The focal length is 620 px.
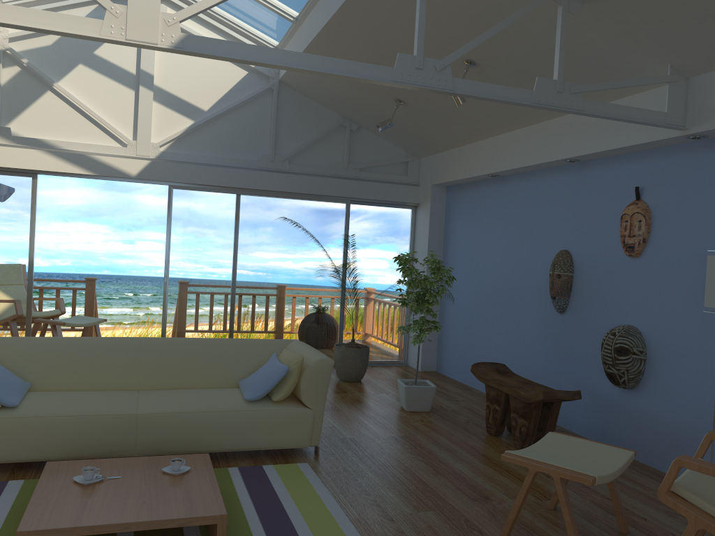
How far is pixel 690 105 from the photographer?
12.6 ft

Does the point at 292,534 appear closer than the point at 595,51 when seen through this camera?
Yes

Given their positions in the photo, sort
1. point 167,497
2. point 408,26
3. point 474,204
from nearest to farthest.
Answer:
point 167,497 < point 408,26 < point 474,204

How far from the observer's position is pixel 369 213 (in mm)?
7470

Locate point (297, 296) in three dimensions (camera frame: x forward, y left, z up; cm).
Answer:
(717, 70, -33)

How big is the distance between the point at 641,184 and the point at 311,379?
8.91 ft

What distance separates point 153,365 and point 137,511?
181 cm

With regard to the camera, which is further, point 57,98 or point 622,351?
point 57,98

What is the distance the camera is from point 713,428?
140 inches

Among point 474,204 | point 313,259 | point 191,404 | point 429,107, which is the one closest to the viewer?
point 191,404

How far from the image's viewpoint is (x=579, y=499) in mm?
3579

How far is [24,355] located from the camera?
160 inches

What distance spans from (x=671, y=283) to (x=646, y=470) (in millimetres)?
1271

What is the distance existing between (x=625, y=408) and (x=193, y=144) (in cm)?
497

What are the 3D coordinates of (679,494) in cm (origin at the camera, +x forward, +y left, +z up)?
(253, -131, -92)

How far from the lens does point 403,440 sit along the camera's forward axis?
4.54 meters

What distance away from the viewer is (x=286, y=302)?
281 inches

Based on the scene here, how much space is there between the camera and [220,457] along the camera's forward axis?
3.95 meters

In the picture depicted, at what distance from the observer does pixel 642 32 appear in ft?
11.9

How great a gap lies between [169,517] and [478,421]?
3172mm

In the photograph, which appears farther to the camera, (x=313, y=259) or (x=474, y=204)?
(x=313, y=259)

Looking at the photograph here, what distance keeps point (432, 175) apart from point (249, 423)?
425cm

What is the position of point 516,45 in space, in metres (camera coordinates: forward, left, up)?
(4.29, -1.10, 1.55)
